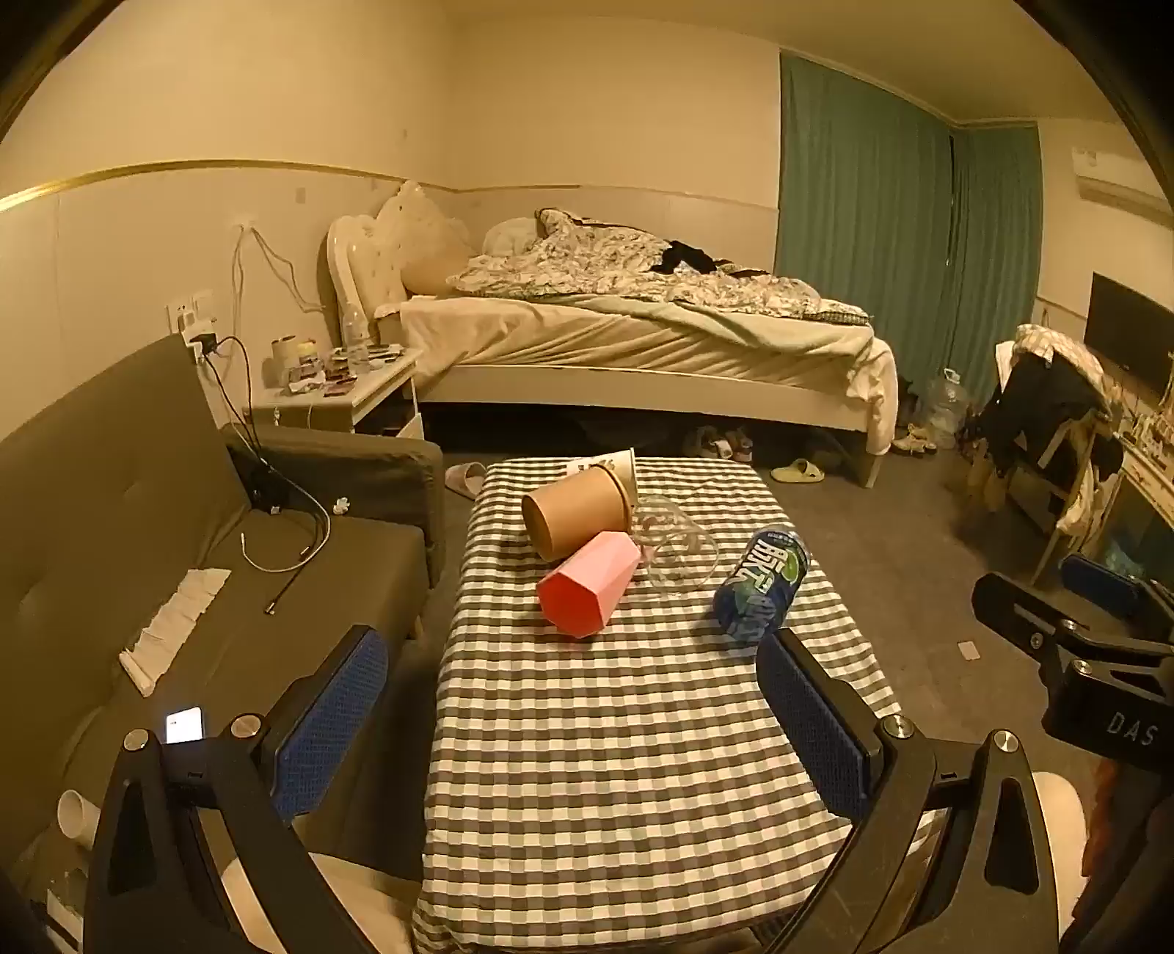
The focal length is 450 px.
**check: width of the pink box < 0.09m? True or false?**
true

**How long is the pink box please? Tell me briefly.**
Probably 0.105m.

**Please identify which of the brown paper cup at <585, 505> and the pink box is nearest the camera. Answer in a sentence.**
The pink box is nearer.

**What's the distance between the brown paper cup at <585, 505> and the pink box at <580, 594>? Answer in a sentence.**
It's about 0.104m.

